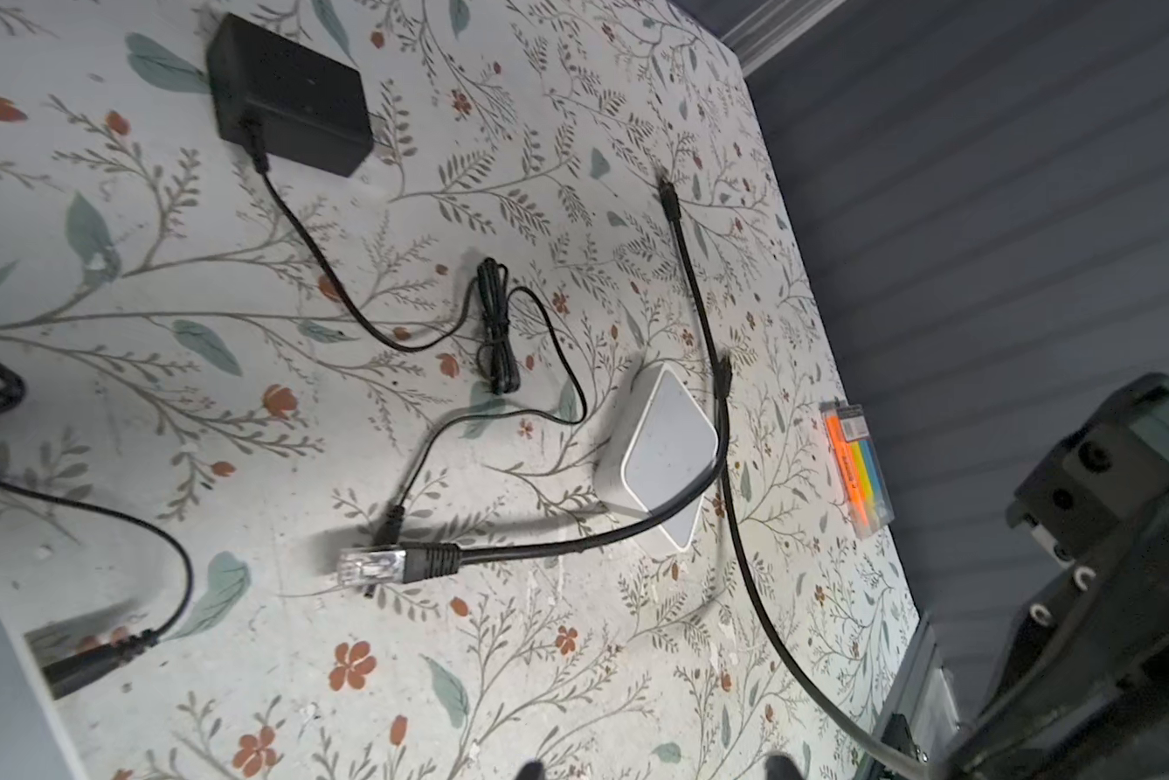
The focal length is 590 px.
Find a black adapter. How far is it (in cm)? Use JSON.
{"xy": [284, 88], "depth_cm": 22.1}
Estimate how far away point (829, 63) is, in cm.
72.4
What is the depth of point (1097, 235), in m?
0.613
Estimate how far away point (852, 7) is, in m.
0.699
